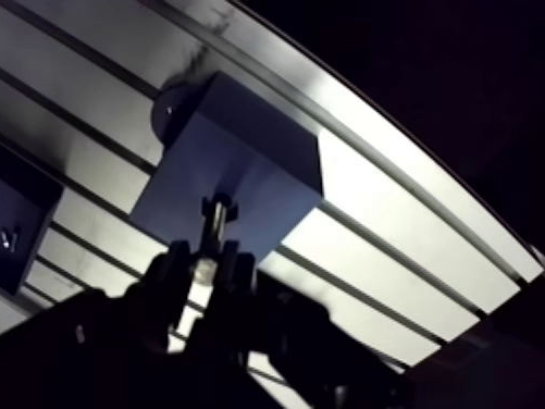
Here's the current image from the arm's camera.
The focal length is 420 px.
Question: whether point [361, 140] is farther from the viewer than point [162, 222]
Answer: yes

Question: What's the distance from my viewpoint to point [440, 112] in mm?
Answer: About 1204mm.

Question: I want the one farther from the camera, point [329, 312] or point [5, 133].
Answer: Farther: point [329, 312]

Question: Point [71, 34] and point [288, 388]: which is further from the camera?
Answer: That's point [288, 388].

